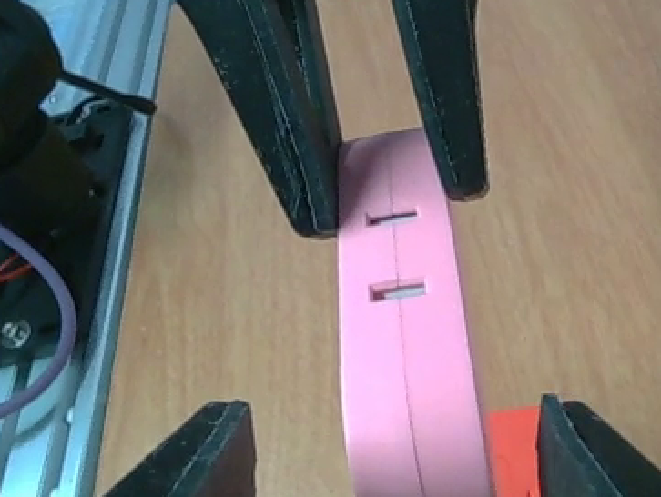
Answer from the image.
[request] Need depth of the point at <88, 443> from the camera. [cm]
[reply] 35.2 cm.
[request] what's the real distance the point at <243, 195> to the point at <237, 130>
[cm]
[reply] 6.2 cm.
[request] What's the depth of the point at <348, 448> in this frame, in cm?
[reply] 8.6 cm.
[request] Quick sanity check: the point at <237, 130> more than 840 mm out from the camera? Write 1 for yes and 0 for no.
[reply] 0
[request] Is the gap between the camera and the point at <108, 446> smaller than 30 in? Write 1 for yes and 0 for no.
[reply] 1
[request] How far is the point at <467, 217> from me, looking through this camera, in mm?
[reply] 368 mm.
